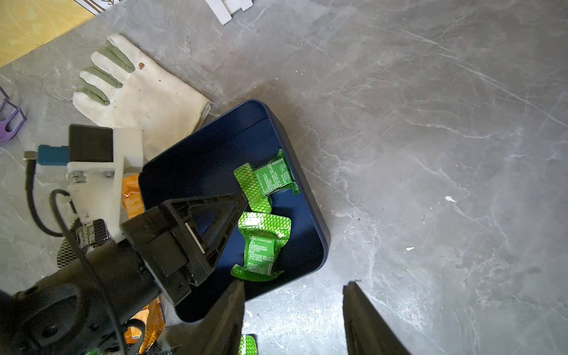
**Question:** left or right for the green packet @ x=265, y=230
**Answer:** left

**Question:** How far does the arm still need to advance before the fingertips are even with the green packet @ x=265, y=230 in m? Digits only.
**Answer:** 0.139

